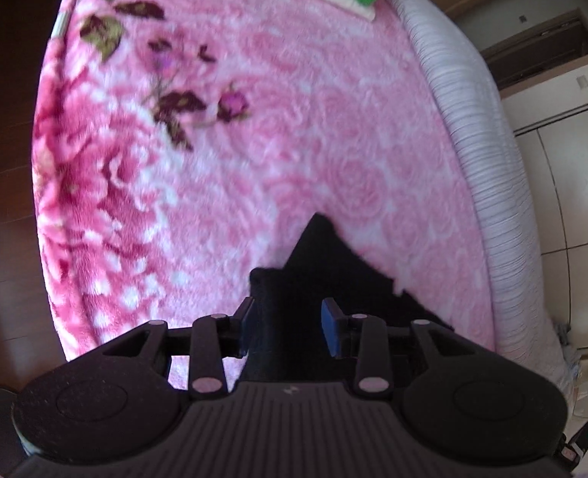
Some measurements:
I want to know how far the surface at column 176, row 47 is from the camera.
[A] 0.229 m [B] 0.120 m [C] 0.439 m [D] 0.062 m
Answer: A
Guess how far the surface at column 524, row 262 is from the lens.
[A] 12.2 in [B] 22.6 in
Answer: B
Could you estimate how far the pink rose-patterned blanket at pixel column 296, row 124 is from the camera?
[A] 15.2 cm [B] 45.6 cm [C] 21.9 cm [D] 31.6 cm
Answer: D
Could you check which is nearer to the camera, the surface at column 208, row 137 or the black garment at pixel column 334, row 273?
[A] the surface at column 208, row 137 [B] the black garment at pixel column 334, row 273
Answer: A
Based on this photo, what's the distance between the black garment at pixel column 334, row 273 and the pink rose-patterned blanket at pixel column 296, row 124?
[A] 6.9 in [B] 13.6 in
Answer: A
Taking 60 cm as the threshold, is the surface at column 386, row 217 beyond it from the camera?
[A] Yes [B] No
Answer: B
